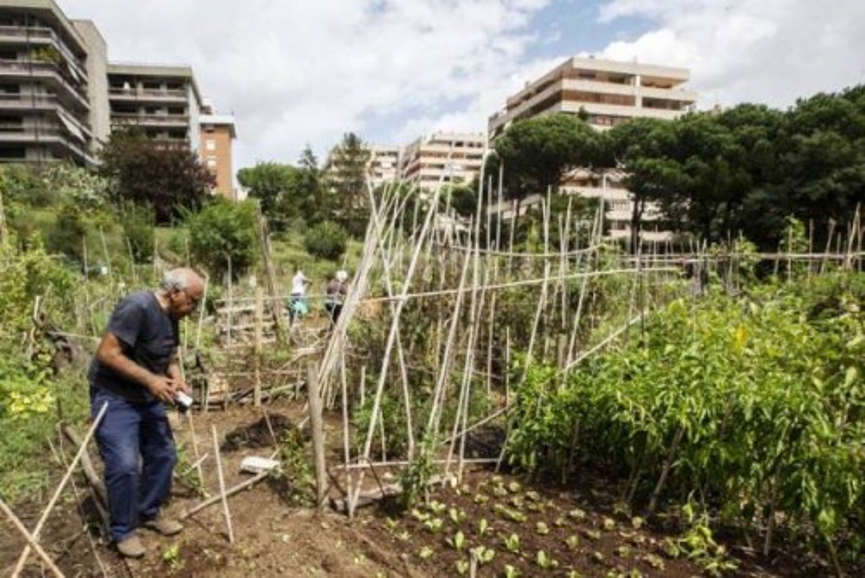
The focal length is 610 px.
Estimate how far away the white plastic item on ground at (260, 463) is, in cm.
388.9
